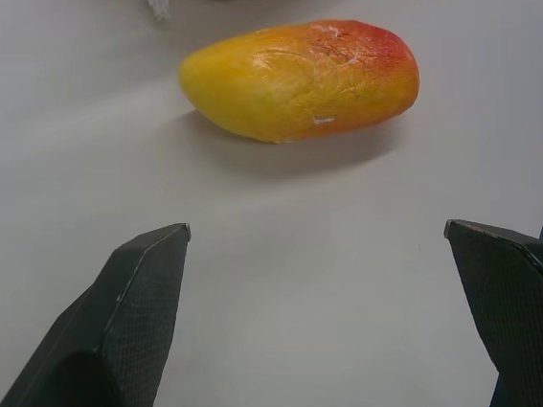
Prompt: Can you tell if the point at <325, 1> is more than 52 cm away from the camera?
A) Yes B) No
Response: B) No

Prompt: Work out which of the point at <242, 10> and the point at <405, 147> is closer to the camera.
A) the point at <405, 147> B) the point at <242, 10>
Response: A) the point at <405, 147>

Prompt: Depth check: which is nearer the camera, the point at <354, 279> or the point at <493, 282>?
A) the point at <354, 279> B) the point at <493, 282>
Response: B) the point at <493, 282>

Prompt: What's the depth of the point at <301, 109> in this frame?
A) 8 cm B) 4 cm C) 35 cm D) 17 cm
Response: D) 17 cm

Prompt: How far apart, point to point, are the point at <354, 279> and the point at <325, 1>?
A) 9 cm B) 18 cm
Response: B) 18 cm

Prompt: Estimate how far from the lens the point at <216, 11> is.
A) 177 cm B) 91 cm C) 47 cm D) 24 cm
Response: D) 24 cm

